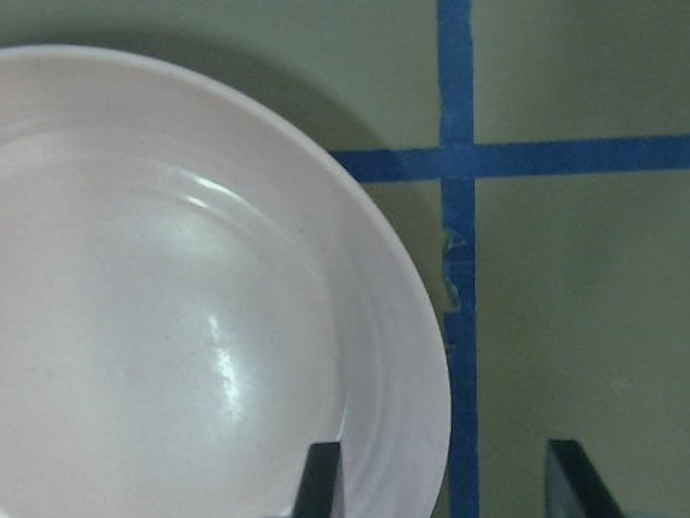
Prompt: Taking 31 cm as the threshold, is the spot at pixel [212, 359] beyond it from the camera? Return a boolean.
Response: False

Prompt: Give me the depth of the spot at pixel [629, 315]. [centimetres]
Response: 20.6 cm.

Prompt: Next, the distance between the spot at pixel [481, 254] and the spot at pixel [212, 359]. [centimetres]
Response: 8.9 cm.

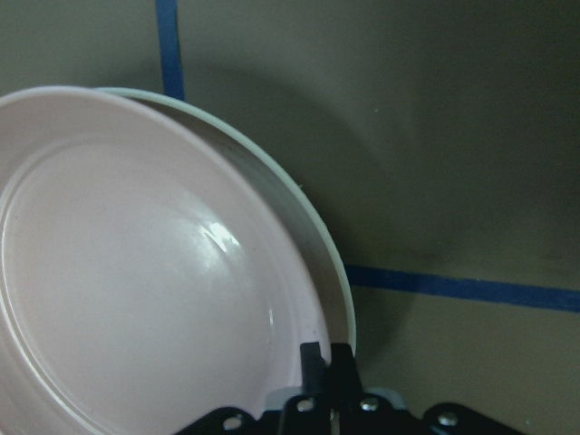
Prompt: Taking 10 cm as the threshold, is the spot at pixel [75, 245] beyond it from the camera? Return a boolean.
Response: True

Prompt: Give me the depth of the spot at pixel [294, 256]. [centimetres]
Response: 15.1 cm.

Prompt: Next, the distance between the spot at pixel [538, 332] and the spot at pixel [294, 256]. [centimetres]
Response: 11.4 cm.

